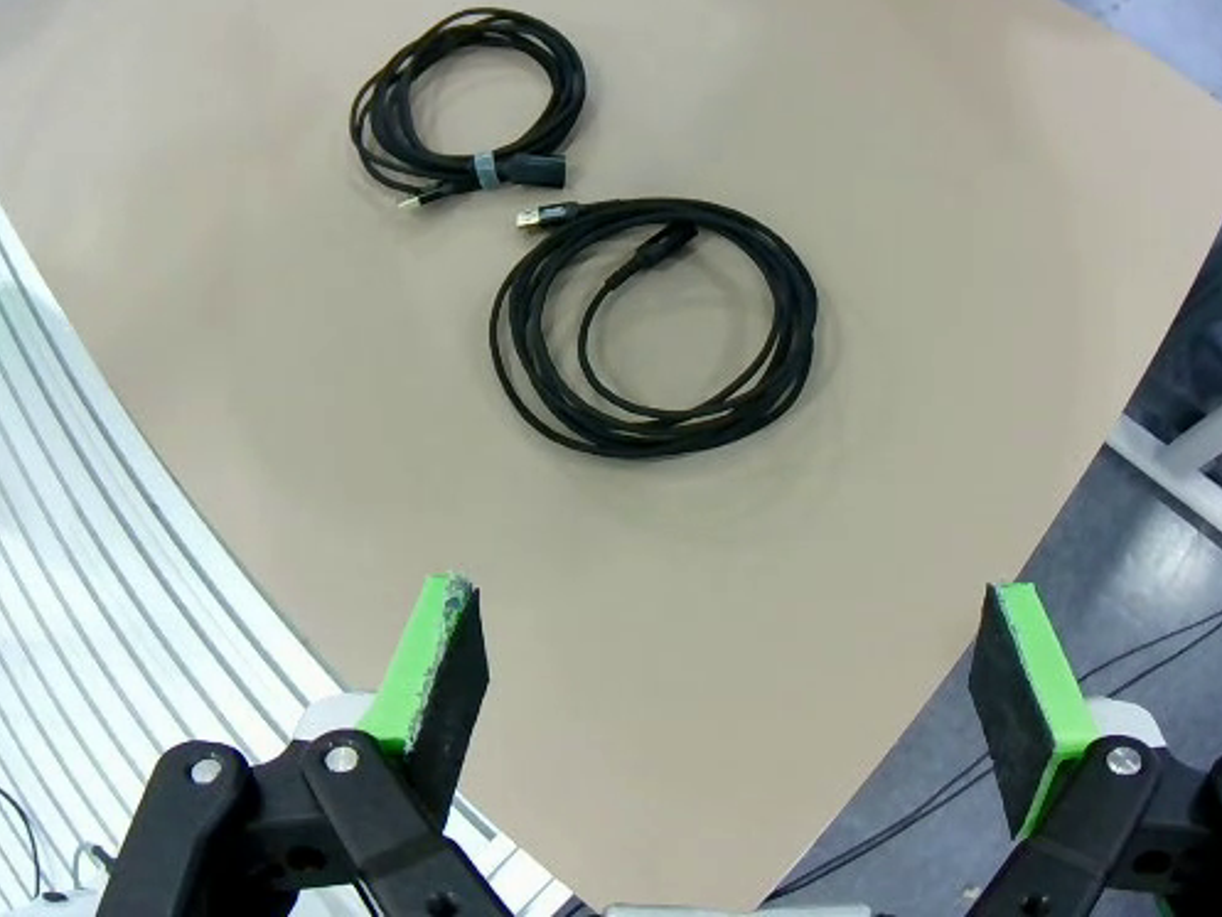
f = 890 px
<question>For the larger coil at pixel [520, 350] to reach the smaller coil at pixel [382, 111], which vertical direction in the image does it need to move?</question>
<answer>up</answer>
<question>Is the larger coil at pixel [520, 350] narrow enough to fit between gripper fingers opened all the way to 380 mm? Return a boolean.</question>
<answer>true</answer>
